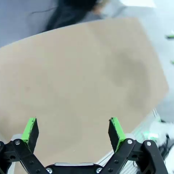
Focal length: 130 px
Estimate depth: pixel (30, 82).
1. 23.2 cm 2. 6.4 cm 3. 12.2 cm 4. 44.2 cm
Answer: 4. 44.2 cm
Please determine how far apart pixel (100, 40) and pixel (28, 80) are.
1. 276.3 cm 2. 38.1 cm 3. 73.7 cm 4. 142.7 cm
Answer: 2. 38.1 cm
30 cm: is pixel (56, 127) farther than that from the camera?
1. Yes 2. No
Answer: 1. Yes
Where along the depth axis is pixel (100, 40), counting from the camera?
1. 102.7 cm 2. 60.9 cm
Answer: 2. 60.9 cm
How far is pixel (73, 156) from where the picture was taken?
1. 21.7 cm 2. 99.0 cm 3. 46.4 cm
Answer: 3. 46.4 cm
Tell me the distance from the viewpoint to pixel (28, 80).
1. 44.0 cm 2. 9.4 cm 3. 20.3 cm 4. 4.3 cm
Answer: 1. 44.0 cm
